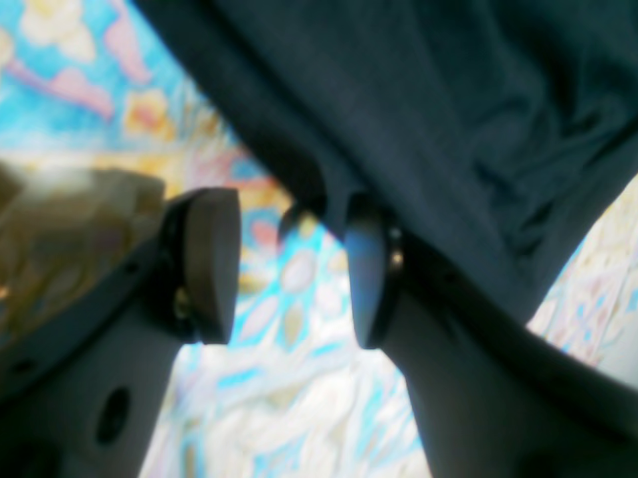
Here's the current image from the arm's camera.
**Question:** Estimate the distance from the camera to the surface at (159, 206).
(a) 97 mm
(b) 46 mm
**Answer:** a

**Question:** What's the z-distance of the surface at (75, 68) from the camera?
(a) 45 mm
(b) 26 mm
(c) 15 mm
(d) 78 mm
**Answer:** d

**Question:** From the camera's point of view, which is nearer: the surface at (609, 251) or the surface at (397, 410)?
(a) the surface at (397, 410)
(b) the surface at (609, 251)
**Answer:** a

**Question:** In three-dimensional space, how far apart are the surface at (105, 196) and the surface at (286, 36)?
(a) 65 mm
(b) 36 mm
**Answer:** a

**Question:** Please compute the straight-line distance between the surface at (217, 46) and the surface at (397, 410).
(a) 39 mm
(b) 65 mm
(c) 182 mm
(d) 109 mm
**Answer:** c

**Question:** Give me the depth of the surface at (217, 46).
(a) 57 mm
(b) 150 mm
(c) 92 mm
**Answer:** c

